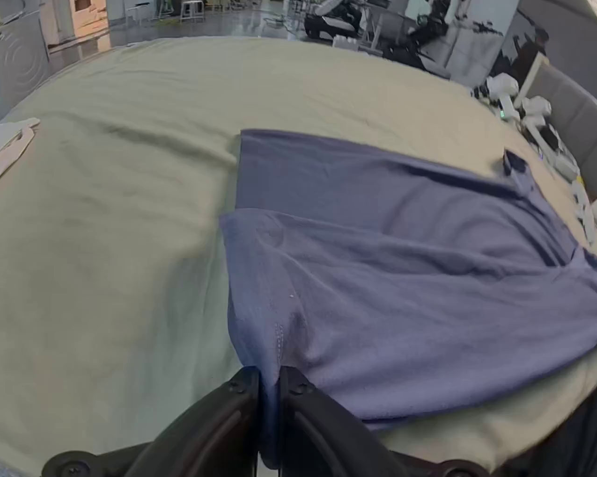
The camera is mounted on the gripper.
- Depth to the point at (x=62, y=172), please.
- 23.8 centimeters
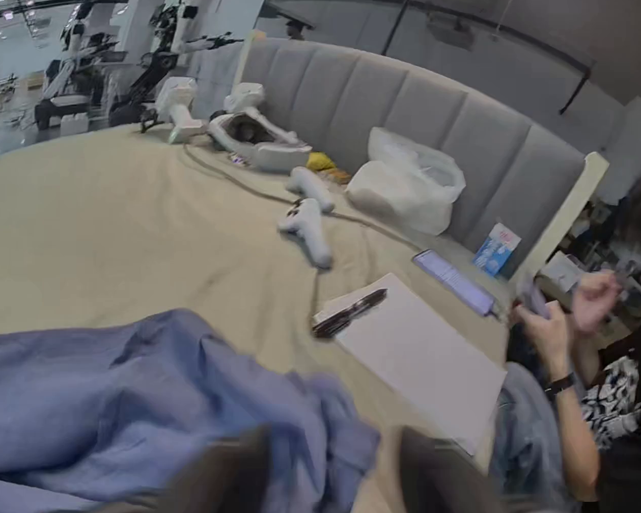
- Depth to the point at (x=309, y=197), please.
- 55.0 centimeters
